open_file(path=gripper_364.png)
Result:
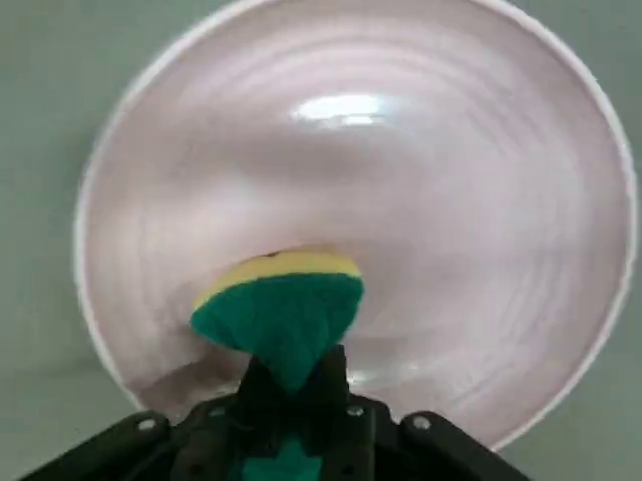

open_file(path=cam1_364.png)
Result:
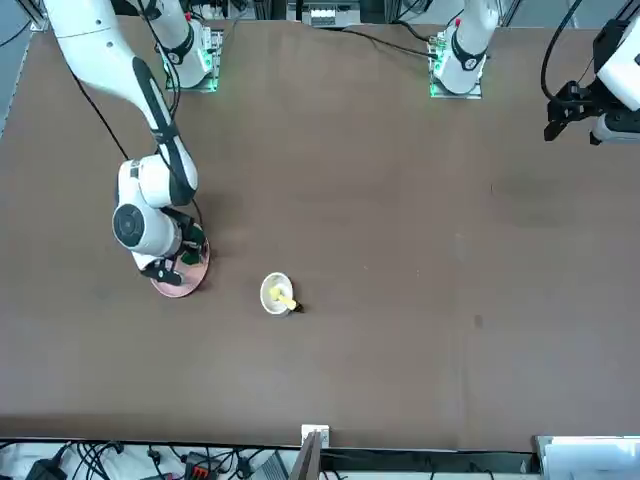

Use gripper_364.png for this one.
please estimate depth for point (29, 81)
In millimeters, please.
131
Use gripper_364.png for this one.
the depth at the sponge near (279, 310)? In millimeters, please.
132
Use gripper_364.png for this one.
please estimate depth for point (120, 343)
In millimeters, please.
148
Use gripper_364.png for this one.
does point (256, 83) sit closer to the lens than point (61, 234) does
yes
